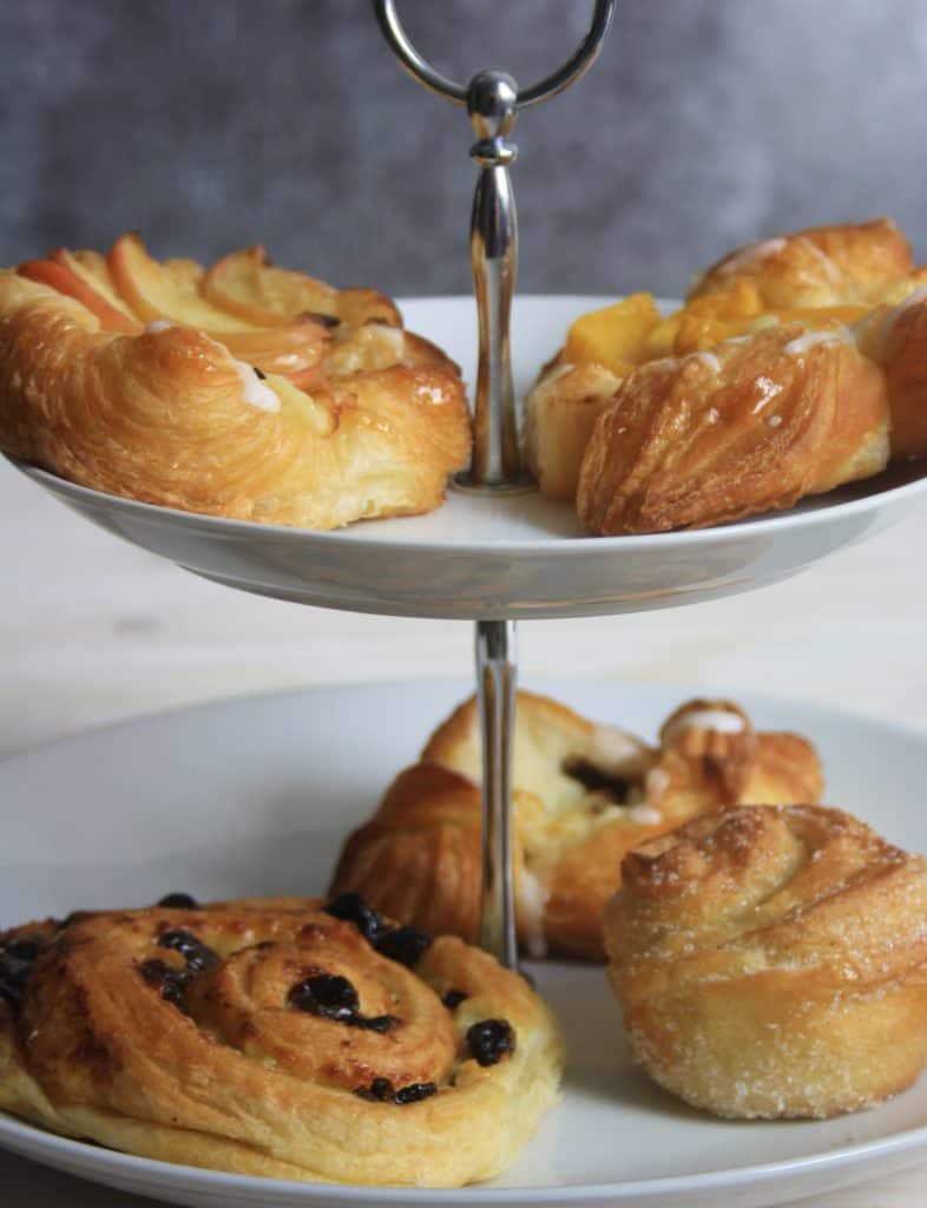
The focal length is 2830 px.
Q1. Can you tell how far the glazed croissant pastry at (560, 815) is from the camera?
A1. 23.9 inches, roughly.

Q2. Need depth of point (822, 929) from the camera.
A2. Estimated at 20.2 inches.

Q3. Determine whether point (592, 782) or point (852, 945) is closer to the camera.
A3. It looks like point (852, 945) is nearer.

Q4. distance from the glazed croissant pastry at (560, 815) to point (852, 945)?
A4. They're about 4.2 inches apart.

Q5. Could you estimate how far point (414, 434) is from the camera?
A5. Depth: 19.9 inches.

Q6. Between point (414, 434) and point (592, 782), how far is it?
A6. ~5.4 inches

